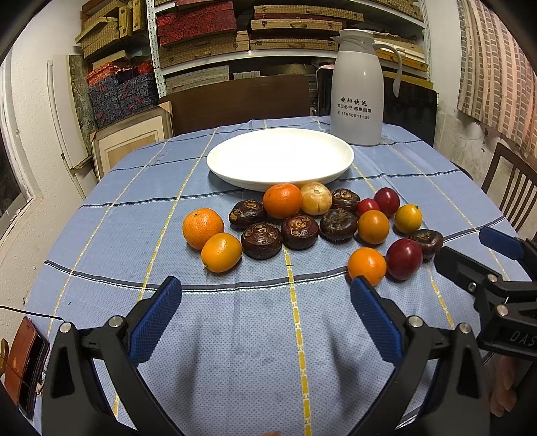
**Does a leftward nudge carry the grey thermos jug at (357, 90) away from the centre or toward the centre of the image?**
toward the centre

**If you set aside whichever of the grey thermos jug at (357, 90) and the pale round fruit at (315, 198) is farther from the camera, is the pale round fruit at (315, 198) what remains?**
yes

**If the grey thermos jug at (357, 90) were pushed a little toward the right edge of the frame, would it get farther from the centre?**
yes

